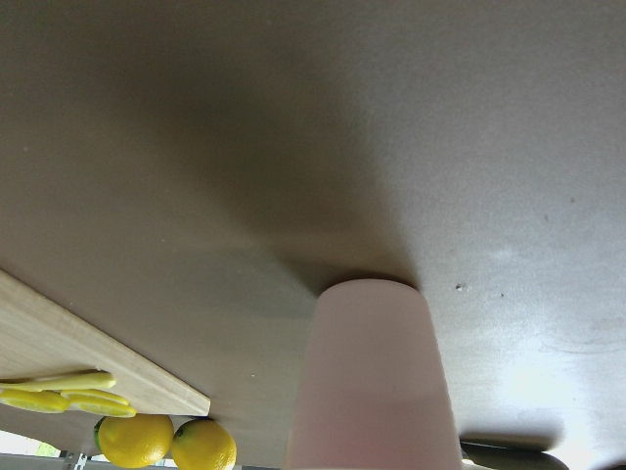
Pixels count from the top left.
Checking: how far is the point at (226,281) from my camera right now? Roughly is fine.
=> 23 centimeters.
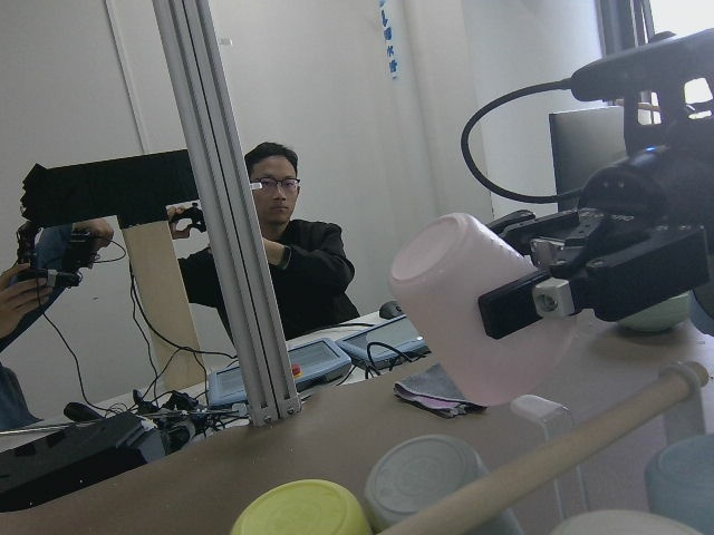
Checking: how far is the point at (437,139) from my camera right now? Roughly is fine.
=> 258 centimeters.
